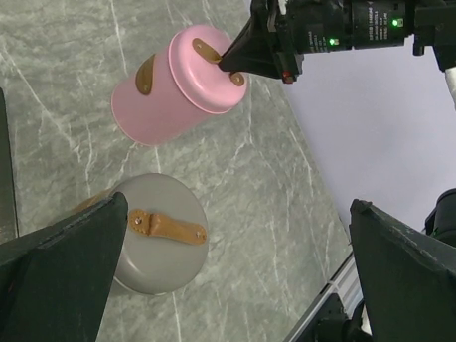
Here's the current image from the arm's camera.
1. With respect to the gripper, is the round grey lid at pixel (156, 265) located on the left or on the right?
Left.
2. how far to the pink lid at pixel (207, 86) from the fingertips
312 mm.
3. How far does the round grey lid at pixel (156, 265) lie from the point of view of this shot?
323 mm.
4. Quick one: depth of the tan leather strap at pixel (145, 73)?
477 mm.
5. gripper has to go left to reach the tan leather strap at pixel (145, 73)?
Yes.
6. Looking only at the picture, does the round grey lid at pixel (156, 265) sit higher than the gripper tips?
No.
